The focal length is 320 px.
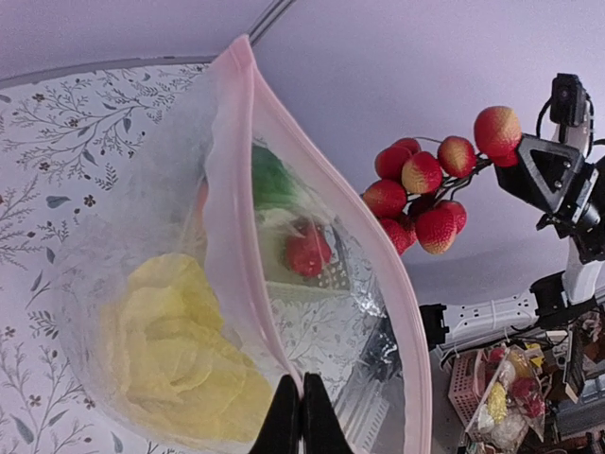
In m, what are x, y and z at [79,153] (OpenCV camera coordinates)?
(-0.306, -0.096, 0.371)

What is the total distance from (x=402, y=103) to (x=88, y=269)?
655 mm

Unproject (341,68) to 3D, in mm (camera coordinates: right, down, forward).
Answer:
(97, -354, 679)

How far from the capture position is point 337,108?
0.72 metres

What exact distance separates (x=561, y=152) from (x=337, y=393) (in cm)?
47.0

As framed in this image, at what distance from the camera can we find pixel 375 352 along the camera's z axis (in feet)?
1.90

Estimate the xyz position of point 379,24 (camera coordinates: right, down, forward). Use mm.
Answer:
(175, -433, 598)

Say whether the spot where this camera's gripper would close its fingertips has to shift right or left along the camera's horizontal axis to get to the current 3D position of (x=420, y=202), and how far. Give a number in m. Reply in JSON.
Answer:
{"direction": "right", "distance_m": 0.112}

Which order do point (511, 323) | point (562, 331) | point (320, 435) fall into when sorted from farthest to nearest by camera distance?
point (562, 331) → point (511, 323) → point (320, 435)

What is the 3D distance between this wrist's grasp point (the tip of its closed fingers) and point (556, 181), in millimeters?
291

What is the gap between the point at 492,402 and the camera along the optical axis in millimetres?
647

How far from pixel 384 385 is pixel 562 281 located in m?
0.40

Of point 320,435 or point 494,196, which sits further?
point 494,196

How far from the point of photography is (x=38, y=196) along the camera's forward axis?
308 millimetres

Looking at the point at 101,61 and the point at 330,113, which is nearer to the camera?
the point at 101,61

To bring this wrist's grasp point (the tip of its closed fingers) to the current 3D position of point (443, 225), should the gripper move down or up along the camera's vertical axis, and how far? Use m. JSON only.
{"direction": "up", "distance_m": 0.049}

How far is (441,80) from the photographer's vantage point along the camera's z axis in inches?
23.11

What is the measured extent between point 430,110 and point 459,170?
43.7cm

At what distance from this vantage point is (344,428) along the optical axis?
0.45 meters

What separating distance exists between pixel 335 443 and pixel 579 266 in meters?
0.52

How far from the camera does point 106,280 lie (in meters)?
0.33

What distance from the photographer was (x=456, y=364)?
2.685ft

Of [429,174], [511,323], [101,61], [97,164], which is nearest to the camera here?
[429,174]

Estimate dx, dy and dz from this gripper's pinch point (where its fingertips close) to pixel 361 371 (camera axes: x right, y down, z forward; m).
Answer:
(0.113, 0.218, 0.444)

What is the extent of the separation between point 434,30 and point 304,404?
0.71 metres

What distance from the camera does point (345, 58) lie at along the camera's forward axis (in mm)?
665

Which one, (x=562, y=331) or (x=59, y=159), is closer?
(x=59, y=159)
